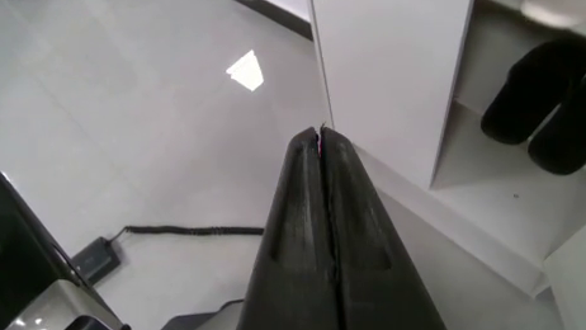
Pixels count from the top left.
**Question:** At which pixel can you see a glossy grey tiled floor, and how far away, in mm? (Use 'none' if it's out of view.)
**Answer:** (140, 100), 1266mm

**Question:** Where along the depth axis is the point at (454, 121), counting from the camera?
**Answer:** about 824mm

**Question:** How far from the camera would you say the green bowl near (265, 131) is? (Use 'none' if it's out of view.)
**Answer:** none

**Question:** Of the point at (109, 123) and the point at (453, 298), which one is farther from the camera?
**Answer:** the point at (109, 123)

